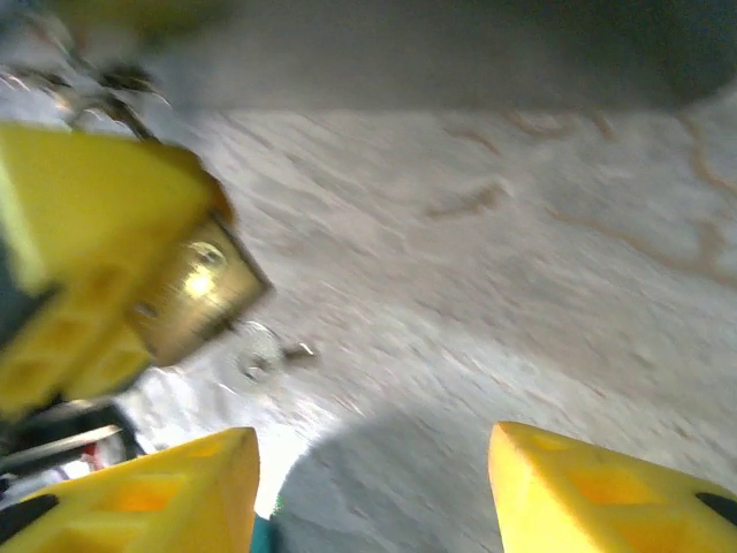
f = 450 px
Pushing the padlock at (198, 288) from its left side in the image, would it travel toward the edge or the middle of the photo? the middle
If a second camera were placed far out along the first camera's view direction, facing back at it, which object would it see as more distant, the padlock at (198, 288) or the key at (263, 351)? the padlock
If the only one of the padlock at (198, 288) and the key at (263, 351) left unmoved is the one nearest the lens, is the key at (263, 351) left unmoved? no
